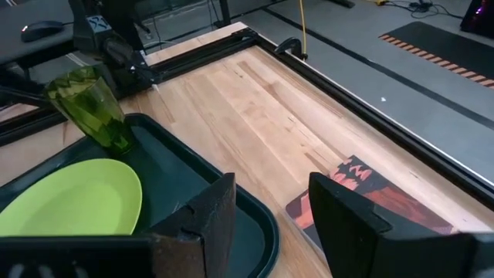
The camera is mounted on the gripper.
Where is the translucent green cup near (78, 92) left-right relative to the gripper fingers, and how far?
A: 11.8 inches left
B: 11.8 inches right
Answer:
A
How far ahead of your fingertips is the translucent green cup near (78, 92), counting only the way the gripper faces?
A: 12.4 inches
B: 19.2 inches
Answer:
A
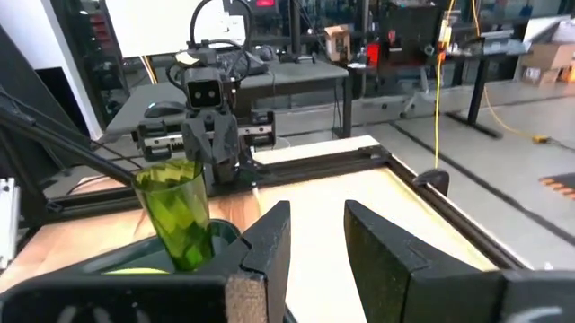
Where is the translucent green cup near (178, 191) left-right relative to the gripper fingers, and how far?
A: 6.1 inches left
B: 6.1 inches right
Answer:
A
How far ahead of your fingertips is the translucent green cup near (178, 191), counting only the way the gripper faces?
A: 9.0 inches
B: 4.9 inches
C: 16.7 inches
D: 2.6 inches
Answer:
A
